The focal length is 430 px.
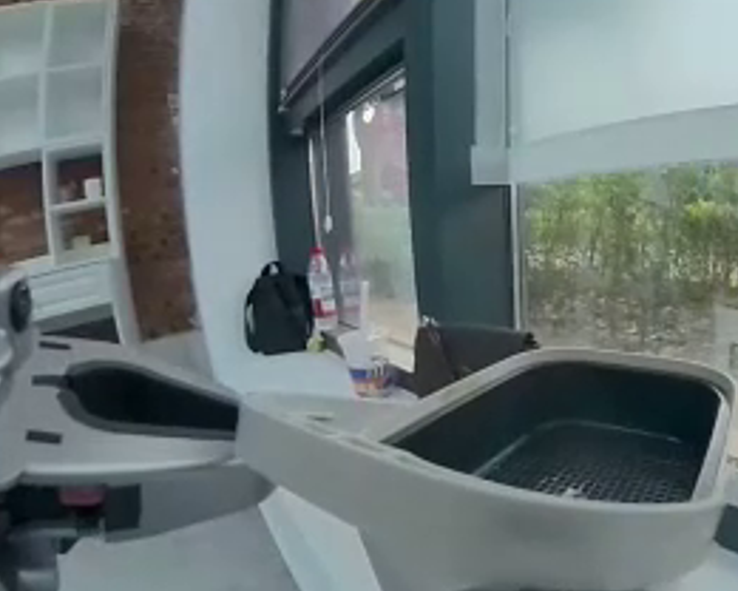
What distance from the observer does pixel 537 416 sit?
1.022 feet

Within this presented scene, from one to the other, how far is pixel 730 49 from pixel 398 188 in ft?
2.300

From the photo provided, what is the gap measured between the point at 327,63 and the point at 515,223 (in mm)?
621

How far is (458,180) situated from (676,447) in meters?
0.412

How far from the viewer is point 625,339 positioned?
0.447 m

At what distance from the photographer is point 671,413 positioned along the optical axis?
24.7 cm

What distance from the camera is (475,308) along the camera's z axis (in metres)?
0.572

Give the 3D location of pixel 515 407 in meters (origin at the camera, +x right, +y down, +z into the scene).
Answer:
(0.102, 0.081, 0.296)

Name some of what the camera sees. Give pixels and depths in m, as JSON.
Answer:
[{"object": "tub", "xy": [552, 444], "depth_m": 0.286}]

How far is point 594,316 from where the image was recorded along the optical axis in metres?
0.488

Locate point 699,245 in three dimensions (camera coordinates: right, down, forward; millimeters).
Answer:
(316, -65, 344)

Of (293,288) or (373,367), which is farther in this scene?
(293,288)

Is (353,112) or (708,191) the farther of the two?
(353,112)

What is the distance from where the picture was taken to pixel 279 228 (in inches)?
54.49

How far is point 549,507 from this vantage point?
0.082 m

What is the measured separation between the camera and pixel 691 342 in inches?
14.28

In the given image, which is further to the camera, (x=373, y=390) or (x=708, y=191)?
(x=373, y=390)

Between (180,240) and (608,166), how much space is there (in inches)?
87.80
